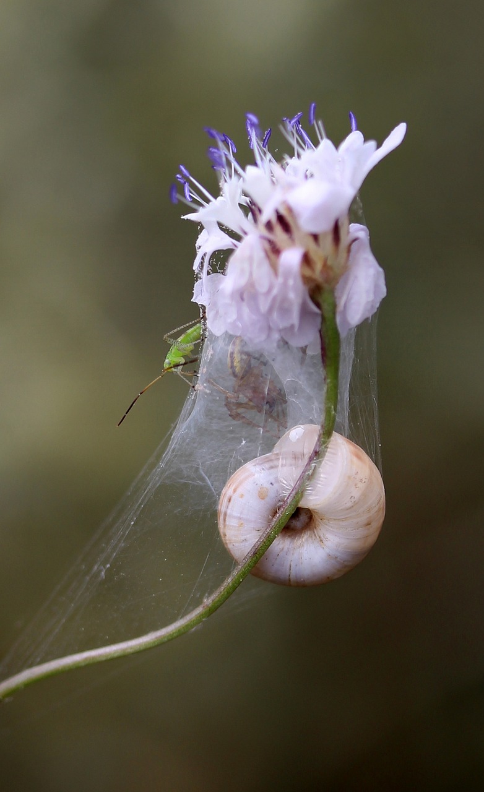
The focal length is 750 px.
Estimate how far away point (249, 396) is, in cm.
6.6
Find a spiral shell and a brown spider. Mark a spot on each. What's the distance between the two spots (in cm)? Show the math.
Spiral shell: at (319, 512), depth ≈ 5.9 cm
Brown spider: at (252, 388), depth ≈ 6.6 cm
Offset across the image ≈ 1.1 cm
Depth offset = 6.6 − 5.9 = 0.7 cm
Total distance = √(offset across the image² + depth offset²) = √(1.1² + 0.7²) = 1.3 cm
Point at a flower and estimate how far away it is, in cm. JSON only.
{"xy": [286, 234], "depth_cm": 5.1}
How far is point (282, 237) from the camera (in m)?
0.051
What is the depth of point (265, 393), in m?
0.066
